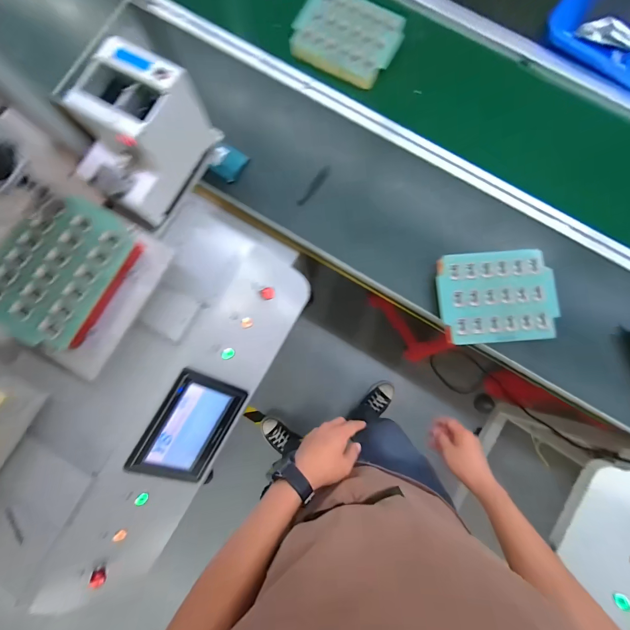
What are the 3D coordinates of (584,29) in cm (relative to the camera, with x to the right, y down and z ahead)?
(60.6, -64.3, 67.8)

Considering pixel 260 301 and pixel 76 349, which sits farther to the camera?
pixel 260 301

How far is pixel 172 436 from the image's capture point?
0.55 metres

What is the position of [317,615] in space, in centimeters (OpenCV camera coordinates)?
(0.2, 24.1, 24.1)

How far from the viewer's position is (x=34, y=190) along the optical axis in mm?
396

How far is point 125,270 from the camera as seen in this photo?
0.48m

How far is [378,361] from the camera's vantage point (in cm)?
136.2

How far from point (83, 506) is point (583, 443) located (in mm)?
1165

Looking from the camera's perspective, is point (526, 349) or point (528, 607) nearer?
point (528, 607)

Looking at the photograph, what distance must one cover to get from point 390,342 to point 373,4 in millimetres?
1067

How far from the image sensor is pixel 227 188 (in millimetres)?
657

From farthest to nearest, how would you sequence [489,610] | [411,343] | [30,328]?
[411,343] > [30,328] > [489,610]

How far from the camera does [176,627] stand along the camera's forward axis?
29.7cm

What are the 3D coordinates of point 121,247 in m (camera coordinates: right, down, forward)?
(-0.302, -0.106, 0.469)

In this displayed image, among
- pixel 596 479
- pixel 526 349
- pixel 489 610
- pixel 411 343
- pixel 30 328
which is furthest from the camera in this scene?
pixel 411 343

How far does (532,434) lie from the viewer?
1119 mm

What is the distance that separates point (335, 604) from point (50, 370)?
1.641 ft

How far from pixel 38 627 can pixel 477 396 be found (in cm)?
199.0

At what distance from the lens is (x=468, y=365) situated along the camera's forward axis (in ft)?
4.18

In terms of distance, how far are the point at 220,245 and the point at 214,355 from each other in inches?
8.35

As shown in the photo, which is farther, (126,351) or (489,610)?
(126,351)

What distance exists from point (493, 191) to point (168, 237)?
69.0cm

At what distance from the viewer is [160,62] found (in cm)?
43.7
